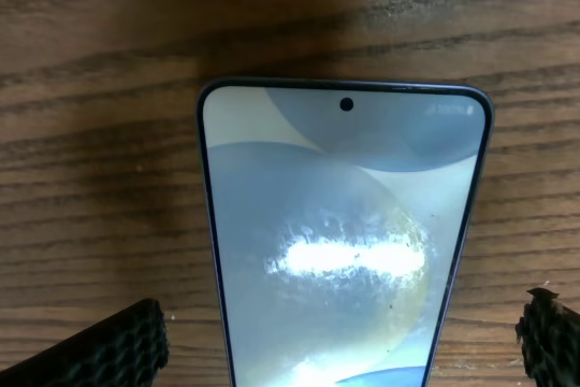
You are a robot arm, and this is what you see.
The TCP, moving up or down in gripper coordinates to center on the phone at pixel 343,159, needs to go 1.6 in up.
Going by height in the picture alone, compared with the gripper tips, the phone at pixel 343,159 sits higher.
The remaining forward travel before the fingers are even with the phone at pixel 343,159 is 0.7 in.
